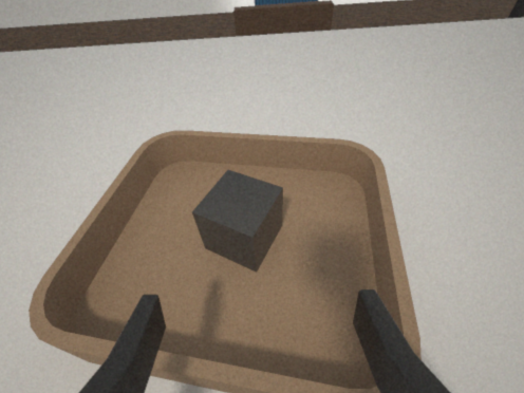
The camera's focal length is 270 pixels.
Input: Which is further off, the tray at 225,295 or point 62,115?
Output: point 62,115
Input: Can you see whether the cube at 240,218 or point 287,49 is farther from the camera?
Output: point 287,49
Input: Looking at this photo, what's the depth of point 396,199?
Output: 9.2 in
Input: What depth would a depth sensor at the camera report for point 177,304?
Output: 7.0 in
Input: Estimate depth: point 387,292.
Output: 6.3 in
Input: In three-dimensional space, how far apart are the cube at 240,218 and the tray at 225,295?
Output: 2.1 in
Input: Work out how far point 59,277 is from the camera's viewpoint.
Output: 6.4 in
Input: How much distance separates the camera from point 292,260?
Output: 7.7 in
